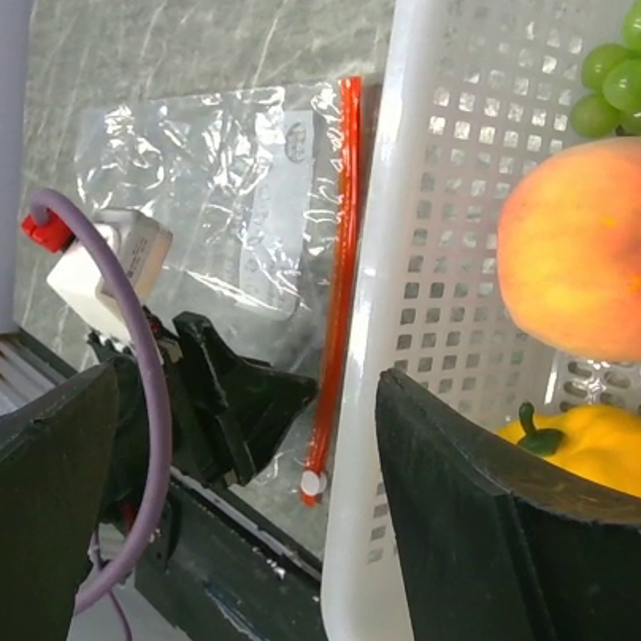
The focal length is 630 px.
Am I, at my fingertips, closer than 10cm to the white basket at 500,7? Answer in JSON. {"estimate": false}
